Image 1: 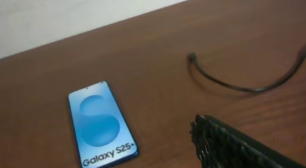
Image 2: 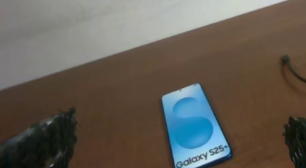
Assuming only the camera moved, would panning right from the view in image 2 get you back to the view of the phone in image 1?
yes
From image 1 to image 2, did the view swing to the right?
no
